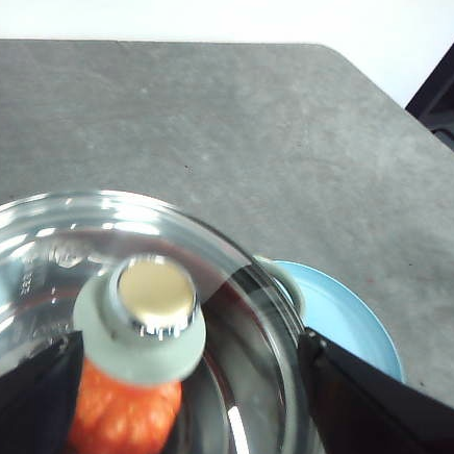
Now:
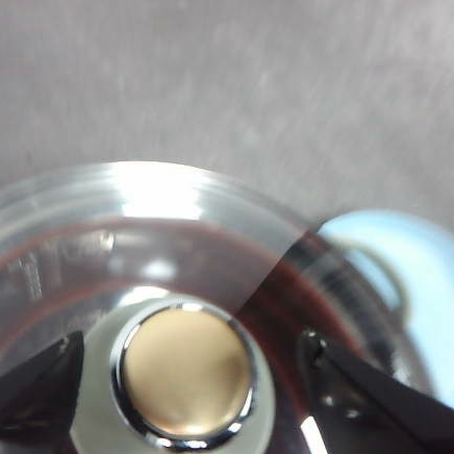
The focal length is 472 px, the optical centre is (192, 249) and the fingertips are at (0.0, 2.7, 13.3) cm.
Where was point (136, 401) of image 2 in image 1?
[127, 305]
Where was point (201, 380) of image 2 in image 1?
[164, 296]
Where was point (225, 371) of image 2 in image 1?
[178, 292]
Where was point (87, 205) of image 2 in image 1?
[76, 219]
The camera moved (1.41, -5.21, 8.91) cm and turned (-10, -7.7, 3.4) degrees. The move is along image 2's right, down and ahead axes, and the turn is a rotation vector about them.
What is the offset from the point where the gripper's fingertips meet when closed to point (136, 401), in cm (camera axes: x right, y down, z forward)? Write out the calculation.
Same point in image 1: (127, 305)
Lens distortion: small
With the camera's turn undone = (127, 305) rotated by (10, 7.7, -3.4) degrees = (192, 224)
Shift in y = 224 − 401 = -177 px
Pixels from centre = 224 − 249 = -25 px
Depth = (focal length × move down − pixels from centre × move ahead) ÷ shift = (472 × (-5.21) − (-25) × 8.91) ÷ (-177) = (-2459.12 − (-222.75)) ÷ (-177) = -2236.37 ÷ (-177) = 12.6 cm
Right of the camera = (x − centre x) × depth ÷ focal length = (136 − 192) × 12.6 ÷ 472 = -1.5 cm
Down from the camera = (y − centre y) × depth ÷ focal length = (401 − 249) × 12.6 ÷ 472 = 4.1 cm
Offset = (right, down, depth) − fingertips = (-1.5, 4.1, 12.6) − (0.0, 2.7, 13.3) = (-1.5, 1.4, -0.7) cm
Would the fingertips close on that exact spot? maybe
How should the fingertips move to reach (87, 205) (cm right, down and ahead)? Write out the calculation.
Same point in image 1: (76, 219)
Lens distortion: small
With the camera's turn undone = (76, 219) rotated by (10, 7.7, -3.4) degrees = (136, 141)
Shift in y = 141 − 205 = -64 px
Pixels from centre = 141 − 249 = -108 px
Depth = (focal length × move down − pixels from centre × move ahead) ÷ shift = (472 × (-5.21) − (-108) × 8.91) ÷ (-64) = (-2459.12 − (-962.28)) ÷ (-64) = -1496.84 ÷ (-64) = 23.4 cm
Right of the camera = (x − centre x) × depth ÷ focal length = (87 − 192) × 23.4 ÷ 472 = -5.2 cm
Down from the camera = (y − centre y) × depth ÷ focal length = (205 − 249) × 23.4 ÷ 472 = -2.2 cm
Offset = (right, down, depth) − fingertips = (-5.2, -2.2, 23.4) − (0.0, 2.7, 13.3) = (-5.2, -4.9, 10.1) cm
Would the fingertips close on that exact spot? no
